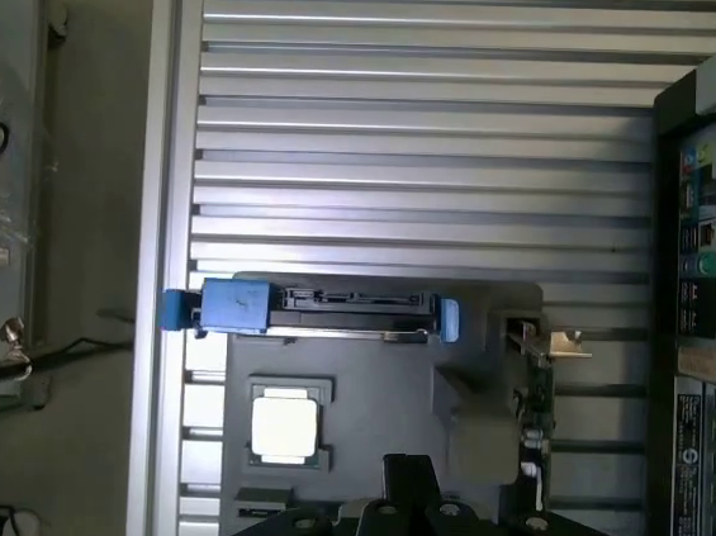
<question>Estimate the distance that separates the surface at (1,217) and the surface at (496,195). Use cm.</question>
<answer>119.0</answer>
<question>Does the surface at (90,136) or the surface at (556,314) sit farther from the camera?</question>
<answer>surface at (90,136)</answer>
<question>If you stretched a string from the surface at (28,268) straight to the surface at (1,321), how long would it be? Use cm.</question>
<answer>13.2</answer>
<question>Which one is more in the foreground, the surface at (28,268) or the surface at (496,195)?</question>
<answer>surface at (496,195)</answer>
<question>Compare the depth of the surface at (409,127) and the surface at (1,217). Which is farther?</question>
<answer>surface at (1,217)</answer>
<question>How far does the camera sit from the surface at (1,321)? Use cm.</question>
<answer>112.2</answer>
